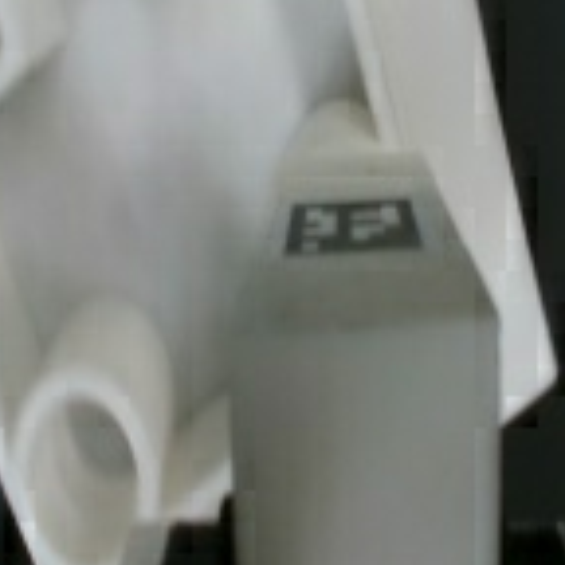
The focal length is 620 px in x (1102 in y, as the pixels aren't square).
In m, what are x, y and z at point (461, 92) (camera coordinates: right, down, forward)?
(0.040, -0.024, 0.136)

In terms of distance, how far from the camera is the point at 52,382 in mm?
153

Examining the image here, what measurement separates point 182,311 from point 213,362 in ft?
0.04

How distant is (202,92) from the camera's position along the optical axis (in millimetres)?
157

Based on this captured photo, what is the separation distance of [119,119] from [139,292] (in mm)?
26

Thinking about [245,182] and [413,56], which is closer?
[413,56]

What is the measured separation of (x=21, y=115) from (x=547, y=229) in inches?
5.43

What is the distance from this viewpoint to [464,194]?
0.14m

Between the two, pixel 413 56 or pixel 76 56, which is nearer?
pixel 413 56

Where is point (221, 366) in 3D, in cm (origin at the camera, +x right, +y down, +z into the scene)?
(-1.7, 1.3, 17.2)

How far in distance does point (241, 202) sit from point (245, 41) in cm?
2.4

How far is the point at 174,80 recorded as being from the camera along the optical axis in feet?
0.52

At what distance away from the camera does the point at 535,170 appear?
0.16 m

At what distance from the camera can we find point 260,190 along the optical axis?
16.2cm

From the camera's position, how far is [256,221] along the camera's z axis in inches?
6.43

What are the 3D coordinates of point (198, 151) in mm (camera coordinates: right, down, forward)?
(-22, -19, 160)

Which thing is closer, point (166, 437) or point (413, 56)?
point (413, 56)

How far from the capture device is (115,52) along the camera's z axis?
15.6 cm

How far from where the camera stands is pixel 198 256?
16.6cm

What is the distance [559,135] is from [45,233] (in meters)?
0.14

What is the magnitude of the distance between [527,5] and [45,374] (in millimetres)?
131
